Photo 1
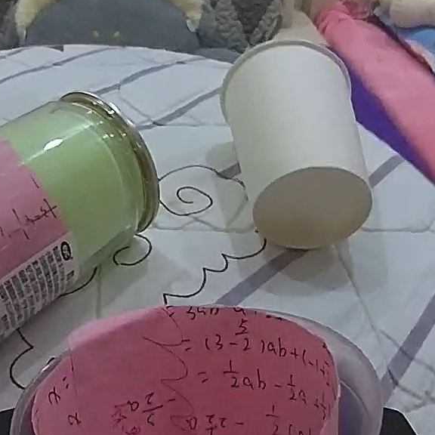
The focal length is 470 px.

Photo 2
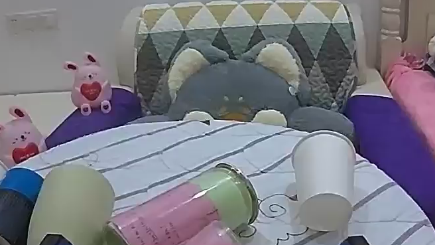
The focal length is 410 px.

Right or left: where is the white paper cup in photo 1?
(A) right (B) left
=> A
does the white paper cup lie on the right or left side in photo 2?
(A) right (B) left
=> A
